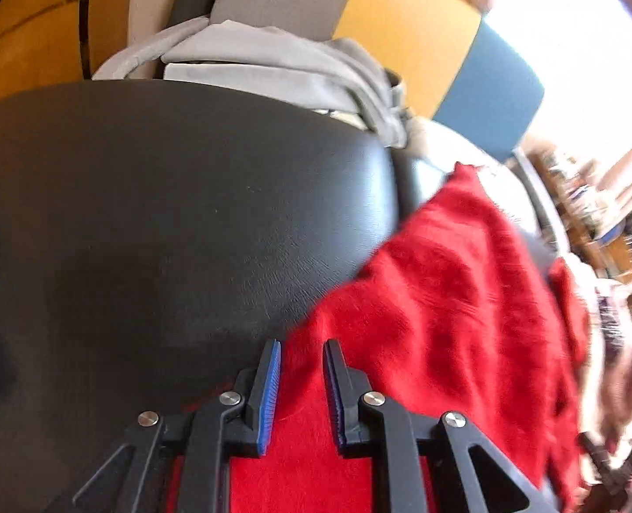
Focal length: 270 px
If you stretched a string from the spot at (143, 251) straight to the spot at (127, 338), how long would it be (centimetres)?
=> 6.3 cm
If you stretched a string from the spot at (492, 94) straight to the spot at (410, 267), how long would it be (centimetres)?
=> 85.0 cm
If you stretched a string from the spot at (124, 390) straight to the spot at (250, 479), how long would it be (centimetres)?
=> 8.9 cm
